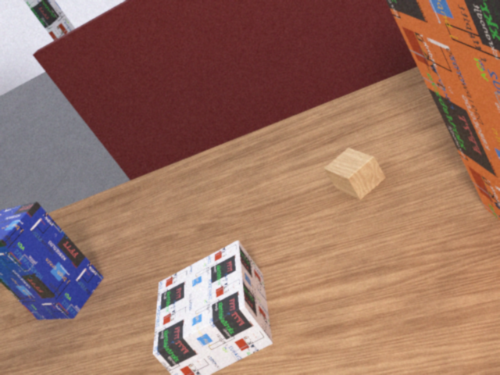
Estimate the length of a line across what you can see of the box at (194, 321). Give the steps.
Real span ≈ 11.4 cm
Edge pixels: (154, 342), (264, 287)
Apparent span = √((264 − 154)² + (342 − 287)²) = 123 px
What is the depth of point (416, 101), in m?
0.760
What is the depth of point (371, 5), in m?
1.031
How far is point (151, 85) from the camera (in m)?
1.207
